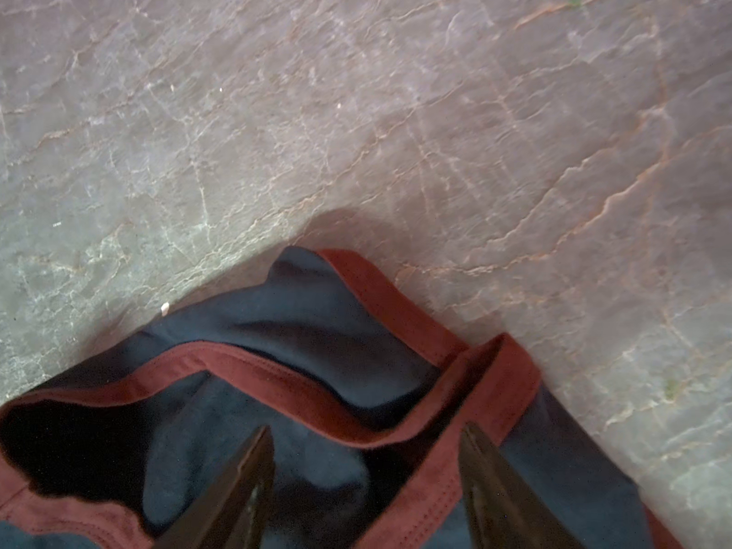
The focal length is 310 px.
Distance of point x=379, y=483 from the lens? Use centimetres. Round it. Somewhere near 15 centimetres.
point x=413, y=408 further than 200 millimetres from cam no
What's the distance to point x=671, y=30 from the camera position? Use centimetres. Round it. Roughly 15 centimetres from the viewpoint.
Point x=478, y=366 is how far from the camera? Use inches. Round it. Around 6 inches.
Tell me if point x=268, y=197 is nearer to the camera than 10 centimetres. no
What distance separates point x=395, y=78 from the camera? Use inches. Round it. I'd estimate 7 inches.
